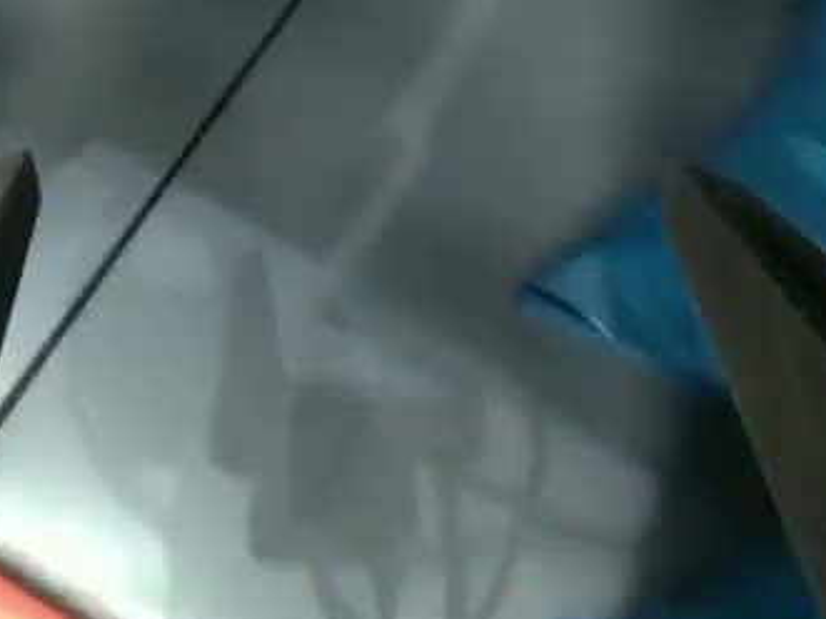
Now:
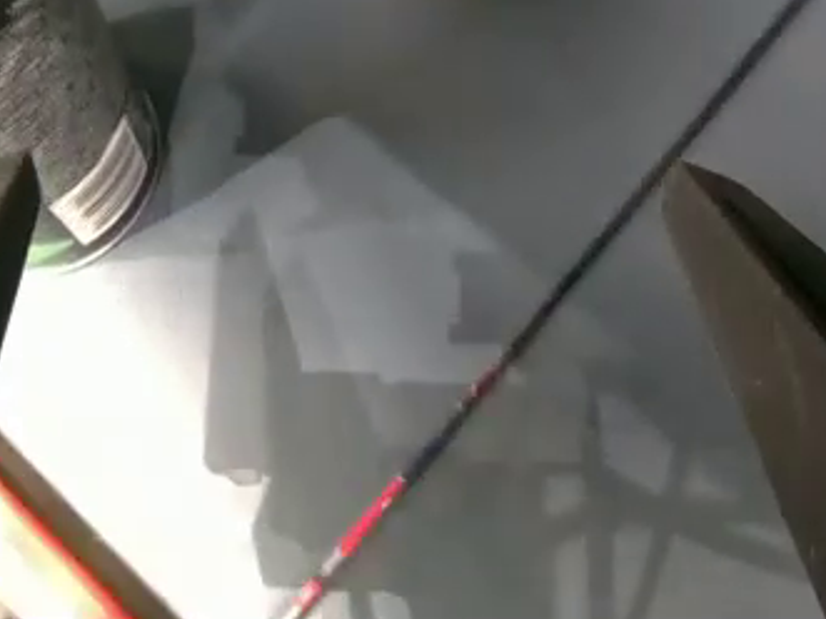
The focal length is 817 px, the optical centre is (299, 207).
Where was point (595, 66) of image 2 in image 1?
[189, 11]
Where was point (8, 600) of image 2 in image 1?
out of view
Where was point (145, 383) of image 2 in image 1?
out of view
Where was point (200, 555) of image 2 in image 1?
out of view
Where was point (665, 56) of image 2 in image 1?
out of view
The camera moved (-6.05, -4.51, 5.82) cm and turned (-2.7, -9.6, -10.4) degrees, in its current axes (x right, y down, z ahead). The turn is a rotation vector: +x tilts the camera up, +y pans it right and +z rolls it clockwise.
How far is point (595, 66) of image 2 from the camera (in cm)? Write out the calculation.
In image 1: (189, 11)
Lens distortion: small
Without the rotation = (189, 11) rotated by (2.7, 9.6, 10.4) degrees = (366, -33)
Disparity in x = 366 - 595 = -229 px
Pixels from centre = 366 - 299 = 67 px
Depth = (focal length · move right - pixels from centre · move ahead) / disparity = (817 · (-6.05) - 67 · 5.82) / (-229) = (-4942.85 - 389.94) / (-229) = -5332.79 / (-229) = 23.3 cm
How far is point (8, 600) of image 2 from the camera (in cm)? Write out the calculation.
In image 1: out of view, so can't triangulate
Depth ≈ 18.8 cm
